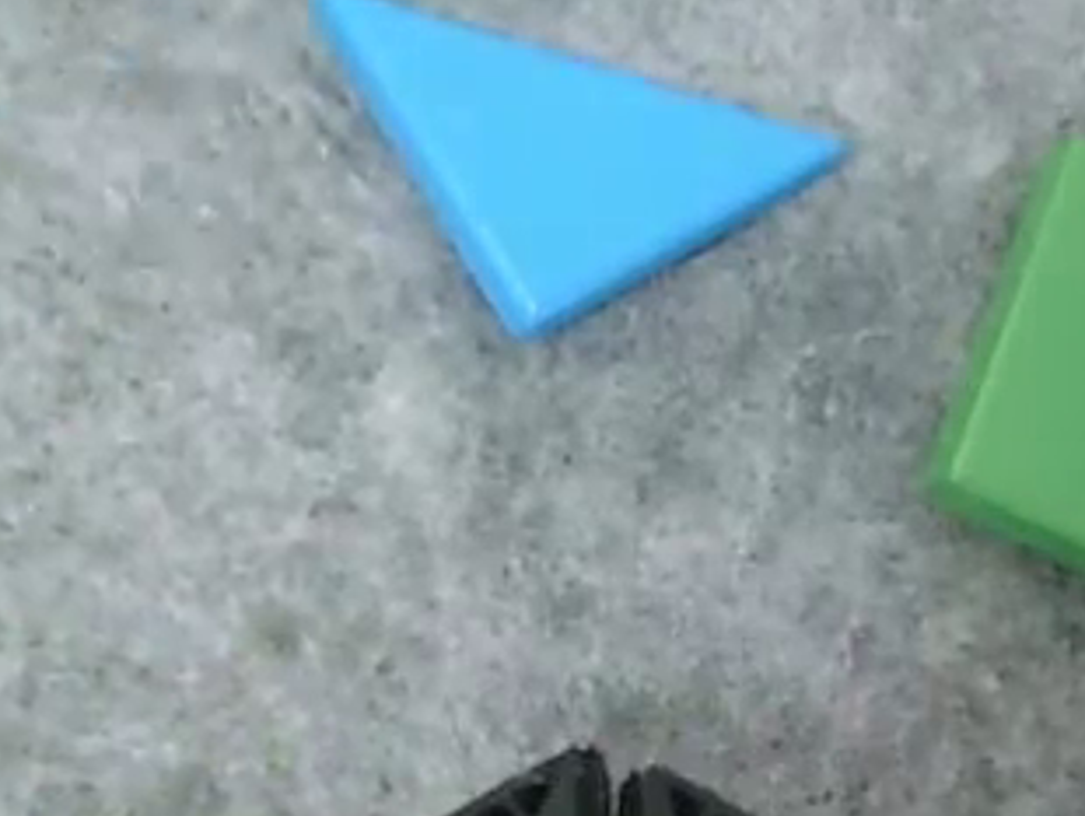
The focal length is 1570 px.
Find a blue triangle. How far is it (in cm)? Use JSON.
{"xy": [572, 176], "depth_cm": 13.6}
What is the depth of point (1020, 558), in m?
0.148
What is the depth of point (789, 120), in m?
0.149
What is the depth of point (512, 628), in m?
0.138
